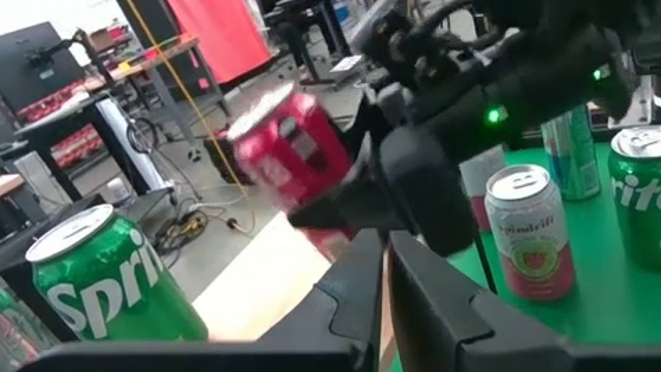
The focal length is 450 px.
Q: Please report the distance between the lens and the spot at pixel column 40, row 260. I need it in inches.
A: 10.3 inches
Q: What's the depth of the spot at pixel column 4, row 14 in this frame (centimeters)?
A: 450.4 centimeters
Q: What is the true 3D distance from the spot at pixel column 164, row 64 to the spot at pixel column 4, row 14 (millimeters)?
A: 1985 millimeters
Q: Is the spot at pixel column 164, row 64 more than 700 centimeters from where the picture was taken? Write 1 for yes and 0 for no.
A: 0
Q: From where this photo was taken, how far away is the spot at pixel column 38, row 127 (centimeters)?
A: 275.8 centimeters
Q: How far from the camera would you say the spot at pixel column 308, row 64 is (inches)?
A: 174.9 inches
